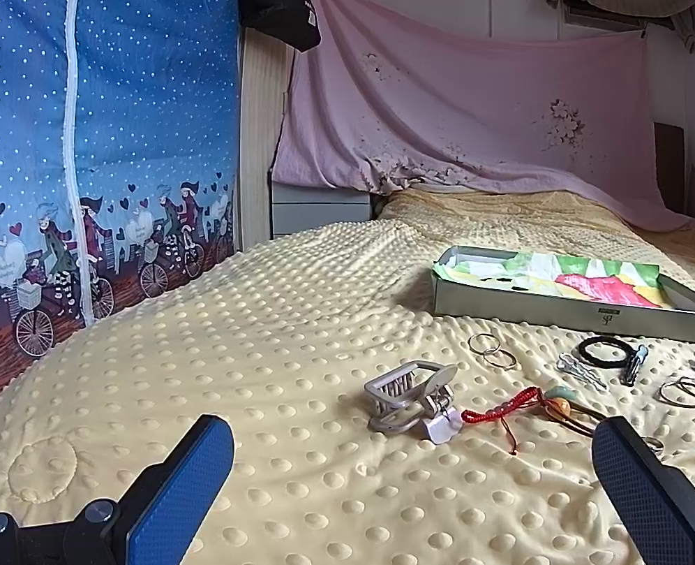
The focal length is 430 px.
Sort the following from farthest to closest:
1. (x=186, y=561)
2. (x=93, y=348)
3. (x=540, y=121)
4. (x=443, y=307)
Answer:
1. (x=540, y=121)
2. (x=443, y=307)
3. (x=93, y=348)
4. (x=186, y=561)

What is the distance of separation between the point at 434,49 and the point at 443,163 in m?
0.630

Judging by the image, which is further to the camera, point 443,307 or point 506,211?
point 506,211

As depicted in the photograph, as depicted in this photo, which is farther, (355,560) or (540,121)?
(540,121)

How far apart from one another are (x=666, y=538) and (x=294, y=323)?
0.352 meters

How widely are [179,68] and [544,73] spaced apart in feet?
5.085

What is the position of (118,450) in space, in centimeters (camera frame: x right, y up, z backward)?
(-12.5, -8.6, -19.3)

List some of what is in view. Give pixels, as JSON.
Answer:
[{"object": "blue fabric wardrobe", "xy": [37, 125]}]

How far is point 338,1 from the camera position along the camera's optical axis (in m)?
1.780

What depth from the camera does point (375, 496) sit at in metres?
0.202

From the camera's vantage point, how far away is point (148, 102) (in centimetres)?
90.0

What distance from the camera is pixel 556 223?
3.848ft

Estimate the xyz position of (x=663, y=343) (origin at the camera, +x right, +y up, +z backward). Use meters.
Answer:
(0.312, -0.060, -0.341)

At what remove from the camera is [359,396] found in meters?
0.287

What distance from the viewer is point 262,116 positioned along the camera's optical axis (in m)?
1.591

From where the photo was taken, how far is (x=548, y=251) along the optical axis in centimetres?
78.8

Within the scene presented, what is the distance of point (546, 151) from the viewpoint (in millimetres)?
1687

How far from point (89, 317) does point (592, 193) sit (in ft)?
5.237
